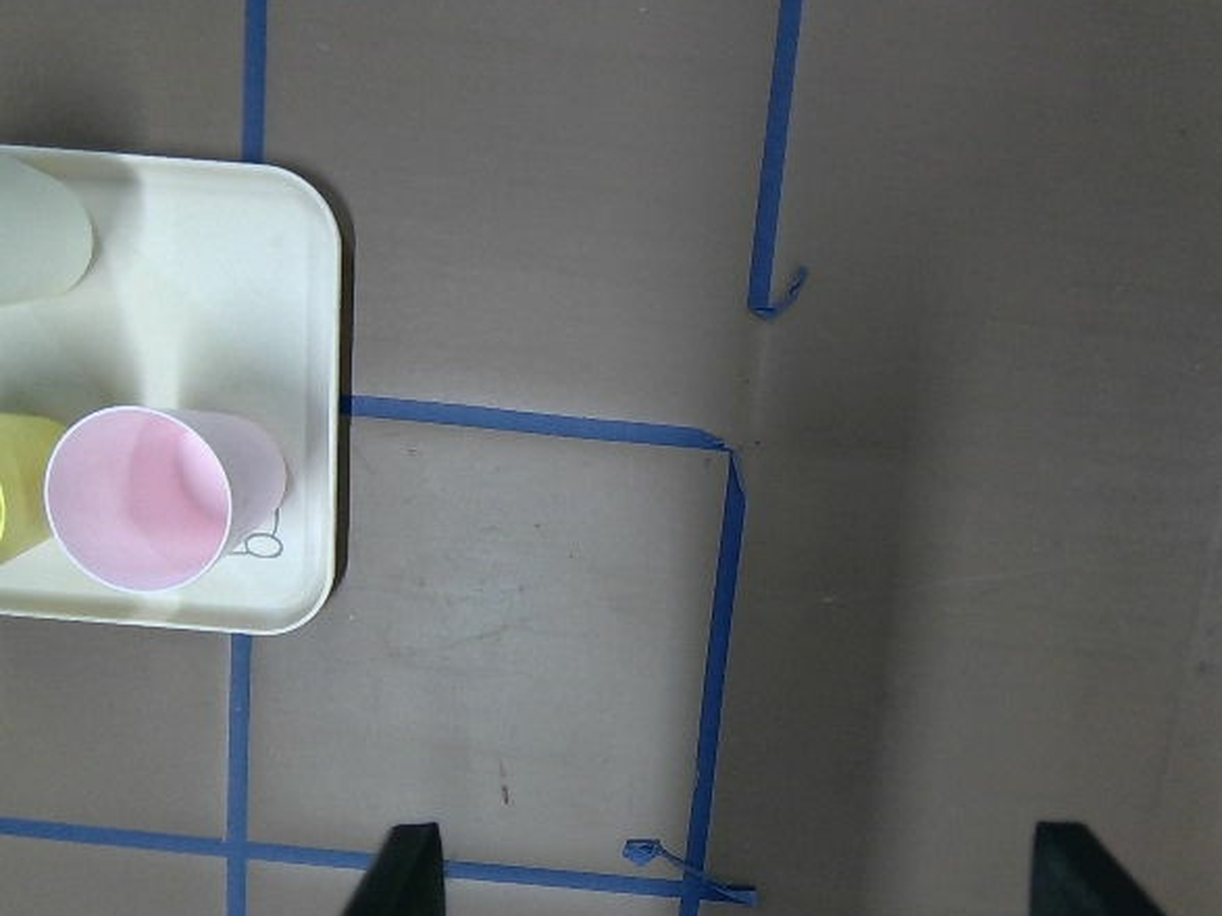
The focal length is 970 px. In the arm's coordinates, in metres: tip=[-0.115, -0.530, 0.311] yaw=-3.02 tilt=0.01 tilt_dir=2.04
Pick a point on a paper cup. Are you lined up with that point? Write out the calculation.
Paper cup: pixel (155, 492)
Spot straight below the gripper: (698, 531)
Offset right in the picture ≈ -0.254 m
Offset up in the picture ≈ 0.029 m
Picture right, in the arm's axes = (cos(yaw), sin(yaw)) = (cos(-3.02), sin(-3.02)) = (-0.993, -0.121)
Picture up, in the arm's axes = (-sin(yaw), cos(yaw)) = (0.121, -0.993)
Move = offset right · picture right + offset up · picture up = -0.254 · (-0.993, -0.121) + 0.029 · (0.121, -0.993) = (0.256, 0.002) m
Target = tip + move = (-0.115, -0.530) + (0.256, 0.002) = (0.141, -0.528) m
Distance to move = √(0.256² + 0.002²) = 0.256 m
Lined up (within 0.02 m)? 0.256 ≥ 0.02, so no
